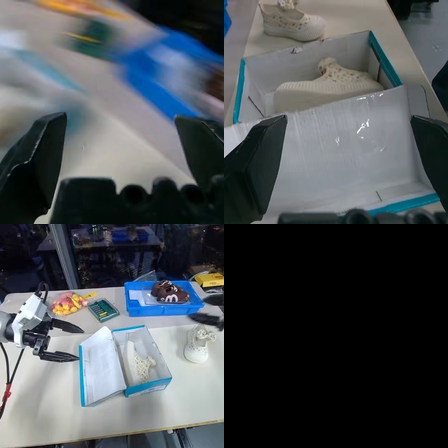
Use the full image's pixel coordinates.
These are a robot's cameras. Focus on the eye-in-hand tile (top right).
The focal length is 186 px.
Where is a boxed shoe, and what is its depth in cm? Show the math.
Position in the image: (324, 85)
Edge pixels: (274, 93), (362, 71)
Size in the image = sqrt((362 - 274)**2 + (93 - 71)**2) = 91 px
True size ~ 14.2 cm
Distance = focal length * true size / size in the image = 186 * 14.2 / 91 = 29.0 cm
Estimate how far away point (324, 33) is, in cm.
45.4
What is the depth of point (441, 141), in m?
0.073
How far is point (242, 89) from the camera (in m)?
0.263
